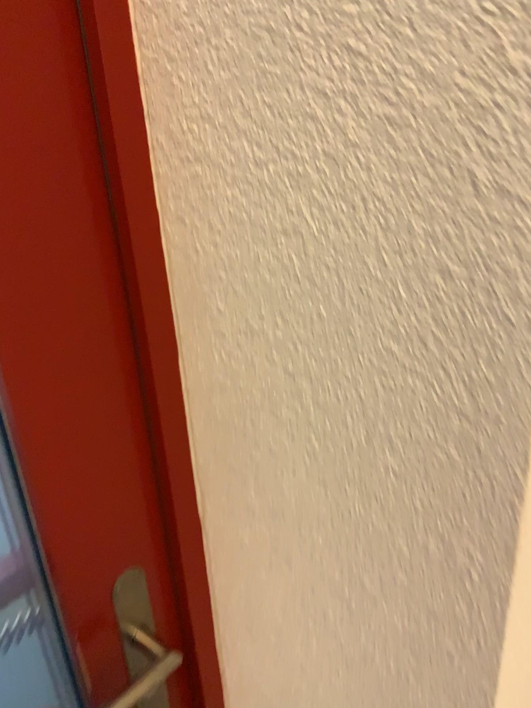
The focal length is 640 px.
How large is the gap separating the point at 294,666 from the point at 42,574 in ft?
0.82

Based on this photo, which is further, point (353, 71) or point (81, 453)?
point (81, 453)

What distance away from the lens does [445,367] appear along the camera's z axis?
37 cm

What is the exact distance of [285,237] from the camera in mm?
420

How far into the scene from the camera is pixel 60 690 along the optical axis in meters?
0.59

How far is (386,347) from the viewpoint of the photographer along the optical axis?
395mm

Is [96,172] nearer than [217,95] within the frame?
No

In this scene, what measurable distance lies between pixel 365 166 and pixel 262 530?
34cm

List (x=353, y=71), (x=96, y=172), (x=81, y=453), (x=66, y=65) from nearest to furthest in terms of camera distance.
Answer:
(x=353, y=71) → (x=66, y=65) → (x=96, y=172) → (x=81, y=453)

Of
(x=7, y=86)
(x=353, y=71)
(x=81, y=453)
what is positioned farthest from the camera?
(x=81, y=453)

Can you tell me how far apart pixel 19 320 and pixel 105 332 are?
3.1 inches

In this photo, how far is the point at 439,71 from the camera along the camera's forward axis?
12.2 inches

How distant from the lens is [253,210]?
0.43 meters

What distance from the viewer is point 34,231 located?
45 cm

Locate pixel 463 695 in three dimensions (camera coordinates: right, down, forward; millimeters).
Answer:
(139, 240, 450)

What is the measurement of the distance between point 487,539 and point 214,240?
0.27 meters

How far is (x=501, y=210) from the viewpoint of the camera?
31 centimetres

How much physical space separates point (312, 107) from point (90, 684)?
54 cm

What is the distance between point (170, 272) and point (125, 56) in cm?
16

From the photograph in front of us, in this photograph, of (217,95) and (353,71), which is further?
(217,95)

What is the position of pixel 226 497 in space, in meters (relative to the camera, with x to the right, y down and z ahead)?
(-0.04, 0.14, 0.60)

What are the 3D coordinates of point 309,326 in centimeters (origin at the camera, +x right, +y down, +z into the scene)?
(3, -2, 43)

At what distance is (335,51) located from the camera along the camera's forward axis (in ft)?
1.12
